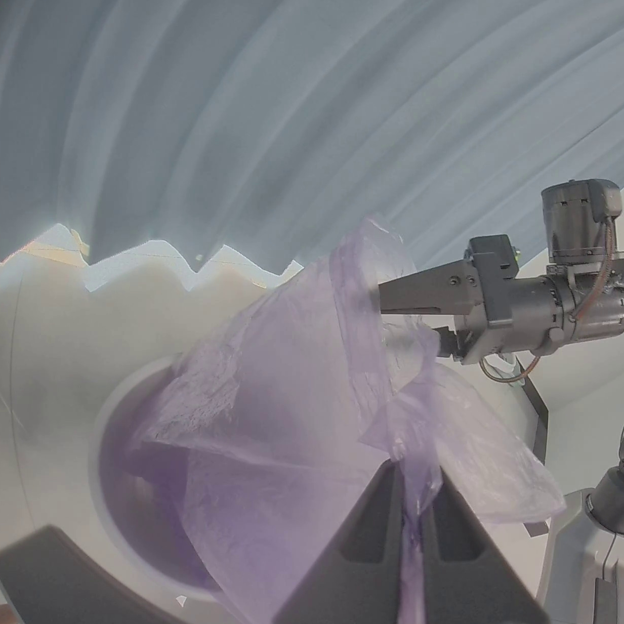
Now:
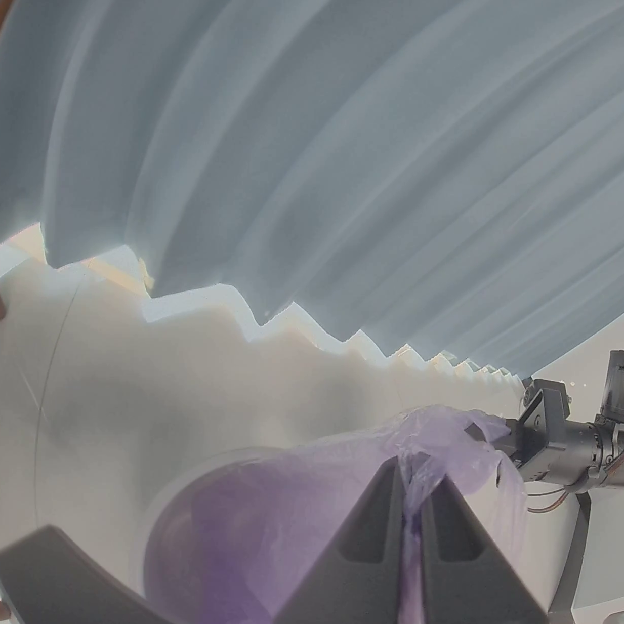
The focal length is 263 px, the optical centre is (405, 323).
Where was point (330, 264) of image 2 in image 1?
[253, 200]
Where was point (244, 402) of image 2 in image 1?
[192, 344]
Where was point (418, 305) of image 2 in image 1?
[348, 229]
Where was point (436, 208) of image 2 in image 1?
[348, 130]
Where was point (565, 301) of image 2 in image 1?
[498, 216]
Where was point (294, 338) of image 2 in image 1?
[232, 280]
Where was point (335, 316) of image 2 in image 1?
[267, 250]
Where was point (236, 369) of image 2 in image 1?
[180, 316]
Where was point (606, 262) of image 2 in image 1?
[536, 175]
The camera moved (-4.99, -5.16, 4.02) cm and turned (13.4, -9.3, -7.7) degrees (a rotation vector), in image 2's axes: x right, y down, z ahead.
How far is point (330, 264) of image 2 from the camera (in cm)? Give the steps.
Same point in image 1: (253, 200)
Lens distortion: too large to triangulate
Depth ≈ 57.3 cm
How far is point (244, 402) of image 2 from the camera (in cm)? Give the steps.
Same point in image 1: (192, 344)
Lens distortion: too large to triangulate
Depth ≈ 42.9 cm
